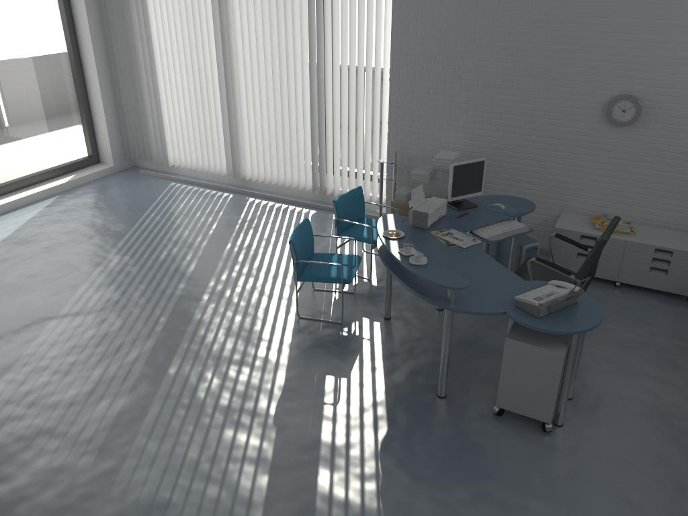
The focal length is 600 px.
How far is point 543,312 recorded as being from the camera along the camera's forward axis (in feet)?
11.7

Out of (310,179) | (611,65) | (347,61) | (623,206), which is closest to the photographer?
(611,65)

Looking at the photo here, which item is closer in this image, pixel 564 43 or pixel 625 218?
pixel 564 43

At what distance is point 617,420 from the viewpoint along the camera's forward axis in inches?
153

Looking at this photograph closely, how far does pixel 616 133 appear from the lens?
5399 millimetres

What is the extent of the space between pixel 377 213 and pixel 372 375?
3.11 metres

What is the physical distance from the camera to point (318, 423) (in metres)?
3.86

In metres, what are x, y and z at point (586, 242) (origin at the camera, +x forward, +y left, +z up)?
(5.45, -2.21, 0.14)

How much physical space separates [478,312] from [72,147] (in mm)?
6710

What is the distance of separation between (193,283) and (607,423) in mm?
3633

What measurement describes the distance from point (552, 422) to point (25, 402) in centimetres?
352

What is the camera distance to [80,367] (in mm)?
4394

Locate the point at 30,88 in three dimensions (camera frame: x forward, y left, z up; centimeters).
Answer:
(748, 394, 213)

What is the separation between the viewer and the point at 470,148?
20.0 feet

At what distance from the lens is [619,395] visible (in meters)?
4.10

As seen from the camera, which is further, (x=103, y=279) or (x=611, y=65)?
(x=103, y=279)

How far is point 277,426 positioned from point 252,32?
4.83 meters

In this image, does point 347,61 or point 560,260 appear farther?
point 347,61

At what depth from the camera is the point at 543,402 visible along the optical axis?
371 cm

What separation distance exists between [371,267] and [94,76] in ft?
16.4

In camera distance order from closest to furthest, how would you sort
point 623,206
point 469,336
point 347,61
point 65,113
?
1. point 469,336
2. point 623,206
3. point 347,61
4. point 65,113

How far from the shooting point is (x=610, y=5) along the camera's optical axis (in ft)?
16.5

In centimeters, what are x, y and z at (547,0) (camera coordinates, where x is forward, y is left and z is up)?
(524, -179, 227)
